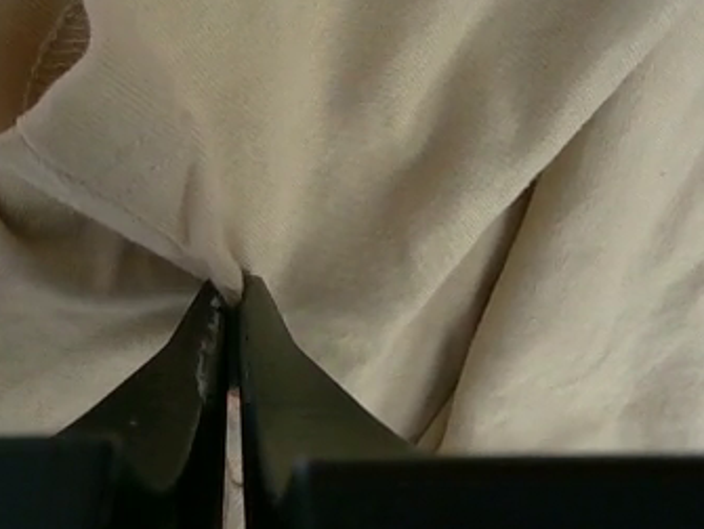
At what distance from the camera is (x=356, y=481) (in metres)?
0.034

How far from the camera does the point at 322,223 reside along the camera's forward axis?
14.7cm

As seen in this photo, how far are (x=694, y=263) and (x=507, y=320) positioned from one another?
1.81 inches

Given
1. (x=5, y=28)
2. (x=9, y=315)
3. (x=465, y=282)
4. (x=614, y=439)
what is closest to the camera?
(x=5, y=28)

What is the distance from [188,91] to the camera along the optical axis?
0.126m

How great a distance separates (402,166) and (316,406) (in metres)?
0.067

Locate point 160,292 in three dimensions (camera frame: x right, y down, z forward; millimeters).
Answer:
(-33, 5, 140)

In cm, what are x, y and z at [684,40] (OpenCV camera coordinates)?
(6.1, -4.2, 15.8)

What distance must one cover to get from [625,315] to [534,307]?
25 millimetres

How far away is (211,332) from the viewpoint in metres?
0.113

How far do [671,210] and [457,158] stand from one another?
5.7cm

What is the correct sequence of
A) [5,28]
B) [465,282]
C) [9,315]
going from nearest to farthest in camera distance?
[5,28] → [9,315] → [465,282]

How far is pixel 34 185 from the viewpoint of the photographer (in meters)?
0.126

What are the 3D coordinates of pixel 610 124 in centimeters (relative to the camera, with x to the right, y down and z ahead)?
(4.8, -2.7, 16.1)

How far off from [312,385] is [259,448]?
0.061ft

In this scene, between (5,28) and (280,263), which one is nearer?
(5,28)

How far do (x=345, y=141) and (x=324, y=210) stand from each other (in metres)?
0.013

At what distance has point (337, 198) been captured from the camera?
0.146 meters

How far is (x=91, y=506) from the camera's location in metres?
0.034

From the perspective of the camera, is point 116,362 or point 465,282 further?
point 465,282

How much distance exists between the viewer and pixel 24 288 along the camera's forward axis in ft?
0.433

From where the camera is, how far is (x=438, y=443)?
18.7 centimetres
